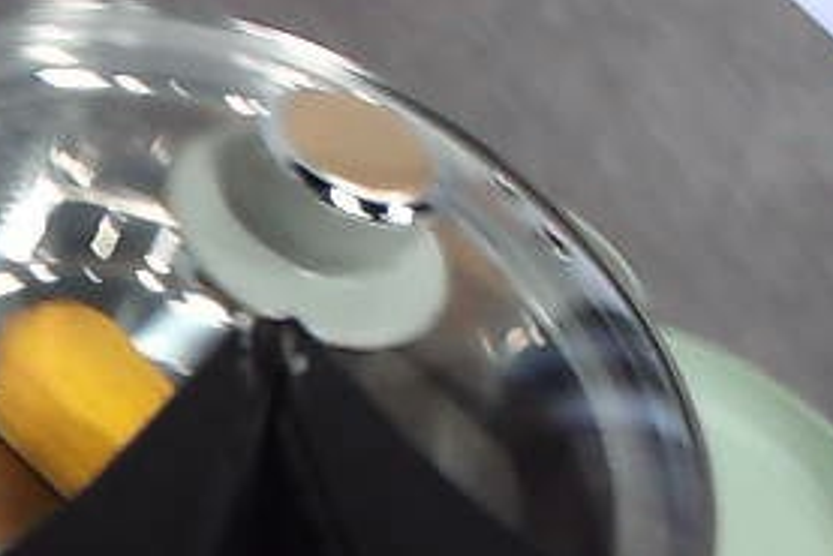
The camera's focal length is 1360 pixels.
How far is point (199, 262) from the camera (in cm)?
29.4
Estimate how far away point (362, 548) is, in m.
0.09
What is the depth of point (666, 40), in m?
0.88
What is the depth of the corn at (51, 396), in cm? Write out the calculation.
Physical span ≈ 4.2 cm
Endpoints: (6, 442), (119, 329)
Span in pixels = sqrt((119 - 6)^2 + (442 - 329)^2) = 160 px
Depth = focal length * physical span / span in pixels = 1360 * 4.2 / 160 = 35.7 cm
